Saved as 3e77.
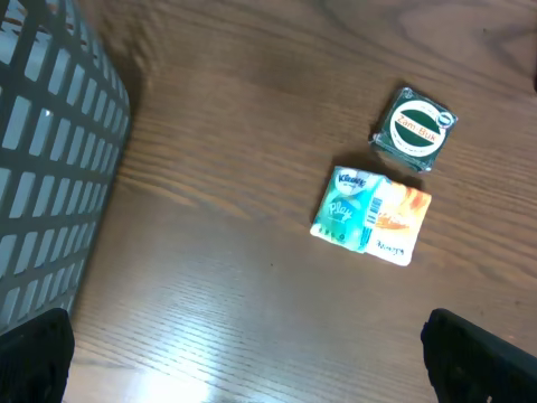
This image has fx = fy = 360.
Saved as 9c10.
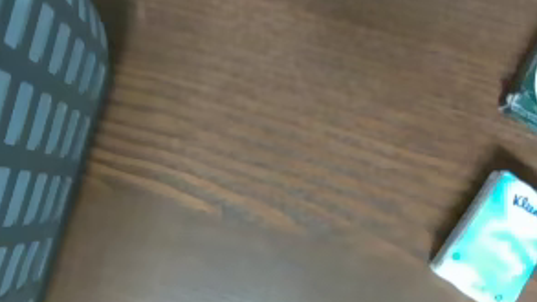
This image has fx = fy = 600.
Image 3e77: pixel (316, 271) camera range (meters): 0.383
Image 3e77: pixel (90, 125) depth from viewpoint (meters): 0.269
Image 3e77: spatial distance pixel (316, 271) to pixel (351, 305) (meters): 0.049
